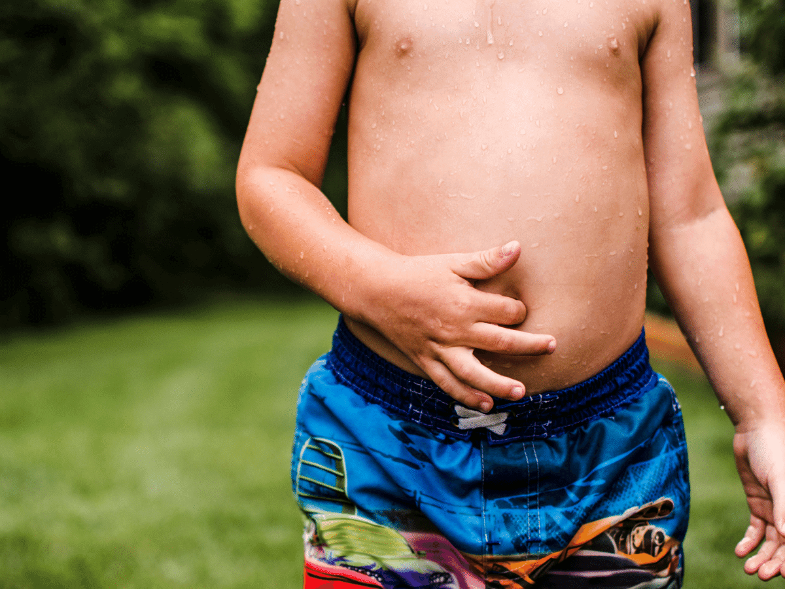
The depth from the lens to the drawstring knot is seventy centimetres.
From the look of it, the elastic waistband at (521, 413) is seventy-one centimetres from the camera.
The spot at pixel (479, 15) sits seventy-three centimetres from the camera.
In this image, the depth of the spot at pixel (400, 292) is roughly sixty-seven centimetres.
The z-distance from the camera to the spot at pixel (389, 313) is sixty-eight centimetres.
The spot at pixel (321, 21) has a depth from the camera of seventy-five centimetres.
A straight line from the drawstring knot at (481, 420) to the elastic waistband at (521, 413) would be three centimetres long.
